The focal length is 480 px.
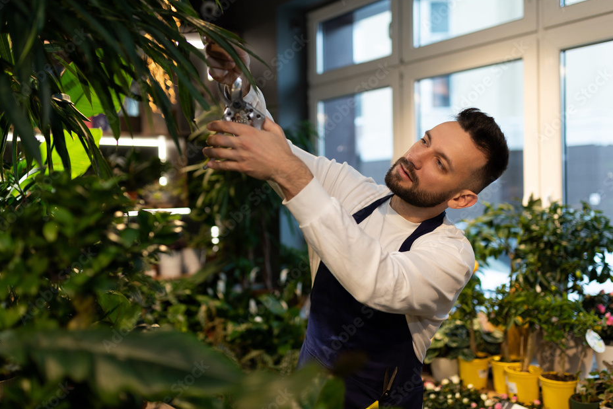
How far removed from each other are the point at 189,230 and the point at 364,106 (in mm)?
2004

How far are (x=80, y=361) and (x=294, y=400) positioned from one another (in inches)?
7.9

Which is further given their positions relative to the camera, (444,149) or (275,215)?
(275,215)

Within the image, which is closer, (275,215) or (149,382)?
(149,382)

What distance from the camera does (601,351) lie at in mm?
1845

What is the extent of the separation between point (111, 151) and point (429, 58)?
8.37 ft

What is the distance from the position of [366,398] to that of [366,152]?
2546 millimetres

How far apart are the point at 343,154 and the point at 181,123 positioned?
146cm

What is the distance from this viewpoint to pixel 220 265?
11.6 ft

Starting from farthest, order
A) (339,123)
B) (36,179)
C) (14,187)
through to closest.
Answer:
(339,123), (14,187), (36,179)

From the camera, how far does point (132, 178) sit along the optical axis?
359 cm

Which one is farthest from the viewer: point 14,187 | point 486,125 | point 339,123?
point 339,123

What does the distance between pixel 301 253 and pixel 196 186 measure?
1036 millimetres

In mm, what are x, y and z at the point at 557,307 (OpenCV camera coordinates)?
(1034, 424, 1973)

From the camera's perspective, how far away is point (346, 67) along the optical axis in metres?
3.61

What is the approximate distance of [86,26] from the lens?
0.65 m

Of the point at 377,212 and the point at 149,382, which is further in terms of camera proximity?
the point at 377,212

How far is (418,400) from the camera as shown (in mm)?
1345

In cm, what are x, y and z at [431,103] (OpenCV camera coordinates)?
(82, -66, 314)

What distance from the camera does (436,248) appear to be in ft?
3.79

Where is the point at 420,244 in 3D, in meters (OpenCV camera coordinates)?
(0.29, 0.10, 1.23)

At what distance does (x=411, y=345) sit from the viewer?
4.33ft

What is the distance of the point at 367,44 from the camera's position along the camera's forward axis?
3.57m
